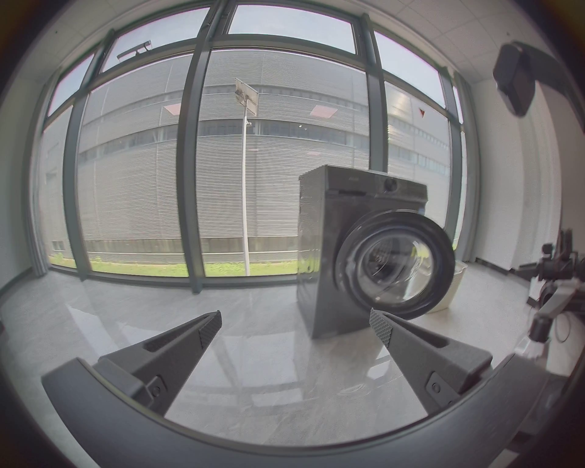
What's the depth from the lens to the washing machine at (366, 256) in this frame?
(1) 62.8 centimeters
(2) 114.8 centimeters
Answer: (1) 62.8 centimeters
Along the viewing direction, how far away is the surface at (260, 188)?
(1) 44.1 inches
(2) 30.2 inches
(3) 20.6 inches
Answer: (1) 44.1 inches
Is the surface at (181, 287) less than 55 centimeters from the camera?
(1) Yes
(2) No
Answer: (2) No
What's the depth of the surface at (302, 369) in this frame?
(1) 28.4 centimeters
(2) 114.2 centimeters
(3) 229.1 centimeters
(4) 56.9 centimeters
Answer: (4) 56.9 centimeters
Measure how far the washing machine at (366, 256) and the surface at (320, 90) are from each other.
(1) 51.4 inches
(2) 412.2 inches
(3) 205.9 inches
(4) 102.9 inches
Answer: (1) 51.4 inches
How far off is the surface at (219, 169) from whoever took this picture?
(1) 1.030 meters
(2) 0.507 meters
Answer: (1) 1.030 meters
